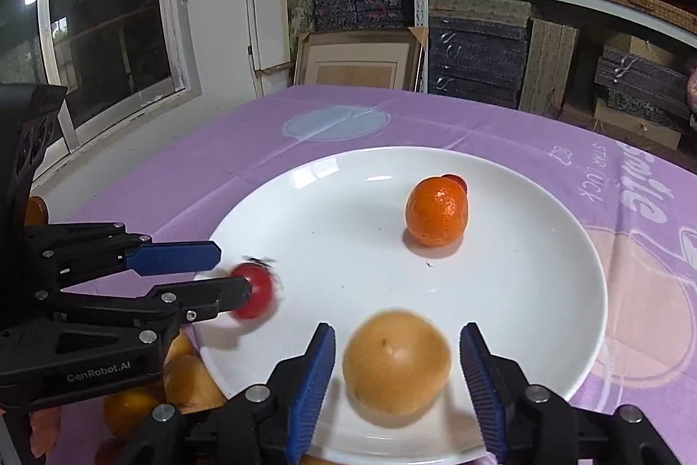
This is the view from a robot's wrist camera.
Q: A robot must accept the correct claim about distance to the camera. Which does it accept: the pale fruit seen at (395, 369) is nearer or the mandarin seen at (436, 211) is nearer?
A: the pale fruit is nearer
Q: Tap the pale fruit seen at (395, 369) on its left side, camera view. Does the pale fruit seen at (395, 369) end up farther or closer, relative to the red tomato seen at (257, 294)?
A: farther
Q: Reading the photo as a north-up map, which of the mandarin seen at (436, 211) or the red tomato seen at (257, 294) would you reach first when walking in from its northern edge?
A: the mandarin
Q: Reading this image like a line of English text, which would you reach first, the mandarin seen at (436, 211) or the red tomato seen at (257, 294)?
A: the red tomato
